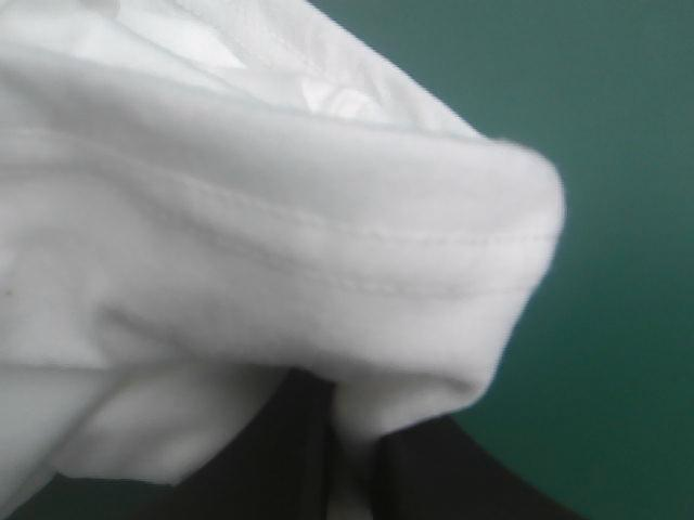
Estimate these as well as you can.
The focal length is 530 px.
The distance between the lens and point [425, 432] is eighty-one millimetres.
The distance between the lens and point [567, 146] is one hundred seventy-six millimetres.
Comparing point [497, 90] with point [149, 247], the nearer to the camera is point [149, 247].
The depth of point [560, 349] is one hundred eighty-six millimetres.
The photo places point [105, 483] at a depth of one hundred sixty-five millimetres.
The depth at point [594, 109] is one hundred seventy-six millimetres.
